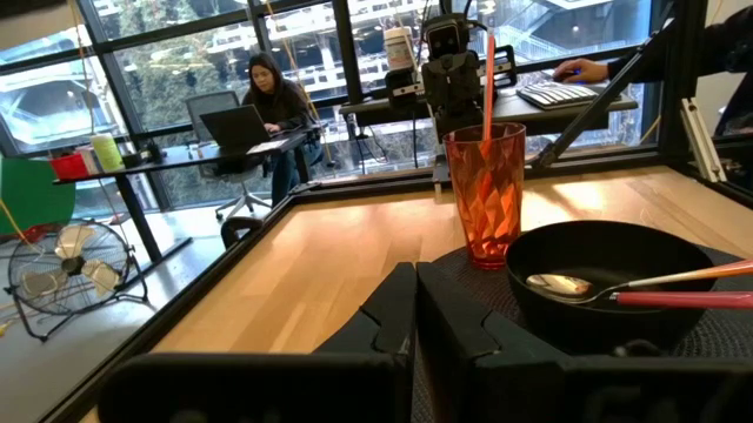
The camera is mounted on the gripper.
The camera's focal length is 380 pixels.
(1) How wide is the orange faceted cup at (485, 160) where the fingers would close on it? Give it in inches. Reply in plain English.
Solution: The real width of the orange faceted cup at (485, 160) is roughly 3 inches.
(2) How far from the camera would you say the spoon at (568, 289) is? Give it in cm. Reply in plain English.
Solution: In camera coordinates, the spoon at (568, 289) has a depth of 35 centimetres.
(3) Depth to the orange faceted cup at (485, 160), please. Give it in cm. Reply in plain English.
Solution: The orange faceted cup at (485, 160) appears at a camera distance of 39 centimetres.
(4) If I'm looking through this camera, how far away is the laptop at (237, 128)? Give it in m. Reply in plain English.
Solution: In camera coordinates, the laptop at (237, 128) has a depth of 2.23 metres.
